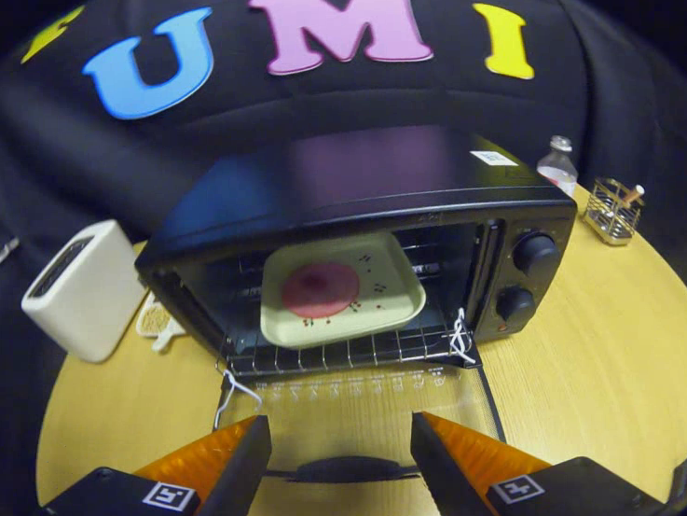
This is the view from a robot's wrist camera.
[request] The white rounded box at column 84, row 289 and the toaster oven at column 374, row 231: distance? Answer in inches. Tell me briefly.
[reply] Straight line: 15.2 in.
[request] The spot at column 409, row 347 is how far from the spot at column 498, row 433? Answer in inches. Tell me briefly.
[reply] ~5.1 in
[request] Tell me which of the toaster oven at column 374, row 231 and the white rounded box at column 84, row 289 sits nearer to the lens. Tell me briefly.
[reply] the toaster oven
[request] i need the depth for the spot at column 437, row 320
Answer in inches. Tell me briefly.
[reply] Looks like 10.7 in.
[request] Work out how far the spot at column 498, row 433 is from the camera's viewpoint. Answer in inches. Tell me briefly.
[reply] Roughly 8.2 in.
